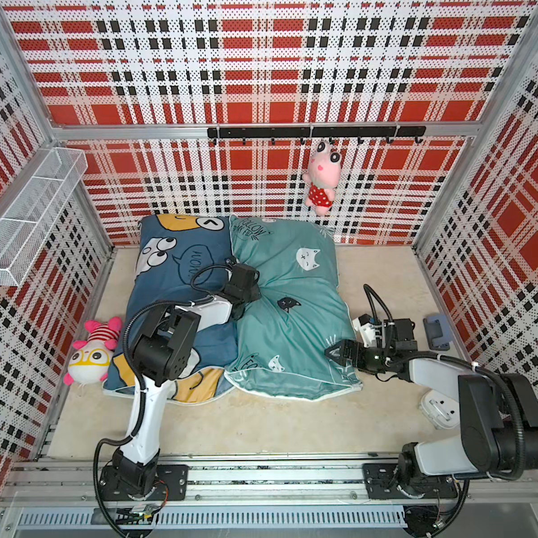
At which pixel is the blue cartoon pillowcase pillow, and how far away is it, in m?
(180, 257), 0.997 m
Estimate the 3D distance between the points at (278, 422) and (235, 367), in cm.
17.7
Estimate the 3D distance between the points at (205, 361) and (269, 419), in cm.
22.2
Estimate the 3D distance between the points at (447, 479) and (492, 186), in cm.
75.9
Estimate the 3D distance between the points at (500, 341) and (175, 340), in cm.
85.5
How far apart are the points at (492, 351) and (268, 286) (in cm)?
65.0
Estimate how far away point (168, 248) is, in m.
1.016
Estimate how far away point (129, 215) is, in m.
1.176
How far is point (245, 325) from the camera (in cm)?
91.3
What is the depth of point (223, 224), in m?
1.154
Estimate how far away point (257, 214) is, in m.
1.204
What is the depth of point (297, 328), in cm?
90.5
